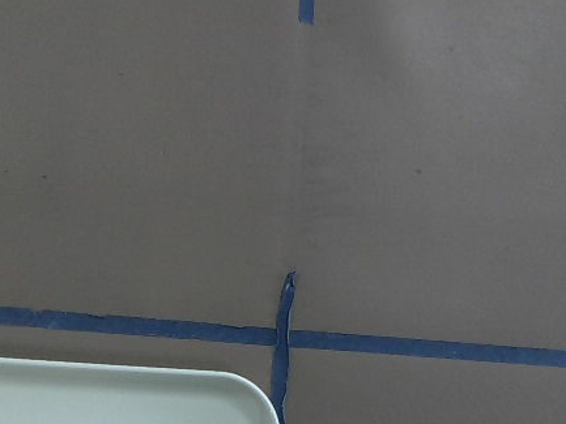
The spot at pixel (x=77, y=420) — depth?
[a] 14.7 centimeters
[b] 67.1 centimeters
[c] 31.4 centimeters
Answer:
[c] 31.4 centimeters
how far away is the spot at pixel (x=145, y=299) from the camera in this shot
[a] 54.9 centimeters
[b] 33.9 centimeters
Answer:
[b] 33.9 centimeters
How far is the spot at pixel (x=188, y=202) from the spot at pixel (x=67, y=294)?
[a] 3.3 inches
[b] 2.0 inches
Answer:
[a] 3.3 inches
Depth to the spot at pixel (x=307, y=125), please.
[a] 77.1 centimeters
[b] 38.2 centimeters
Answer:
[b] 38.2 centimeters
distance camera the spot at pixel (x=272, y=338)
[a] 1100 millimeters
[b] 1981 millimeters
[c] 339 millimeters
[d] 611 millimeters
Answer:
[c] 339 millimeters
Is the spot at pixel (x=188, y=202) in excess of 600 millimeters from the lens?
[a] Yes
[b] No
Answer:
[b] No
